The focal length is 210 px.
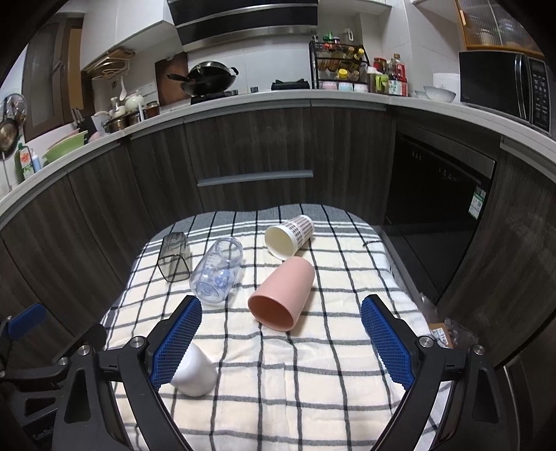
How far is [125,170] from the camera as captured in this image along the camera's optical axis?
0.894 metres

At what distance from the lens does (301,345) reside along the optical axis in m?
0.279

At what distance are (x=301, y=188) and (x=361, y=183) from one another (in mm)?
311

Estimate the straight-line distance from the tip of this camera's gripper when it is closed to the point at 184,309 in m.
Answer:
0.060

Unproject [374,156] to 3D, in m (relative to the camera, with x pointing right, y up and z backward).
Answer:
(0.462, 0.404, -0.926)

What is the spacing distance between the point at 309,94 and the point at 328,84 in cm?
36.4

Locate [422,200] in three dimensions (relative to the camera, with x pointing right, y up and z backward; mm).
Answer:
(556, 153, -702)

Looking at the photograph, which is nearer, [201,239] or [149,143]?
[201,239]

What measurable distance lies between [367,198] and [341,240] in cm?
71.7

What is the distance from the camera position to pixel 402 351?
6.4cm

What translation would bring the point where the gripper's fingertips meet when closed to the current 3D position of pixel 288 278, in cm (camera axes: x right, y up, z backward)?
(1.0, -1.9, -17.3)

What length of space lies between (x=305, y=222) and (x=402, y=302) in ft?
0.825

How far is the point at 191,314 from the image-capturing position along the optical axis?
0.317ft

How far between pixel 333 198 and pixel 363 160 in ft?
0.824

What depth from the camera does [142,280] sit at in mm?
398

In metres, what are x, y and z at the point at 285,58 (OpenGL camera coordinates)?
(0.032, 1.210, -1.056)

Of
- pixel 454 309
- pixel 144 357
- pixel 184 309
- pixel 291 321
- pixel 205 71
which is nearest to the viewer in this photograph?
pixel 144 357

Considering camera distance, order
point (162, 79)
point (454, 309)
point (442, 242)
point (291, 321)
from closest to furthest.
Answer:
point (291, 321)
point (454, 309)
point (442, 242)
point (162, 79)

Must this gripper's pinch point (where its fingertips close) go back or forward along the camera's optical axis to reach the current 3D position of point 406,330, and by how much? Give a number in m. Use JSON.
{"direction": "back", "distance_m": 0.055}

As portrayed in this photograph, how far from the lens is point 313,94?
0.758 m

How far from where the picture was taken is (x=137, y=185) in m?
1.018

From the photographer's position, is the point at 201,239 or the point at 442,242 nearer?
the point at 201,239

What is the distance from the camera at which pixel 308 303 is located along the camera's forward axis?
1.121 feet

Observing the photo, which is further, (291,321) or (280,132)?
(280,132)

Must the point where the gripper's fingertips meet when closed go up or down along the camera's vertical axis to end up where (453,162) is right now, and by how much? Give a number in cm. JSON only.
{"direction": "up", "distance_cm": 27.3}

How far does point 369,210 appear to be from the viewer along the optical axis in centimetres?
110.6

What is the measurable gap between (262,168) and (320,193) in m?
0.317
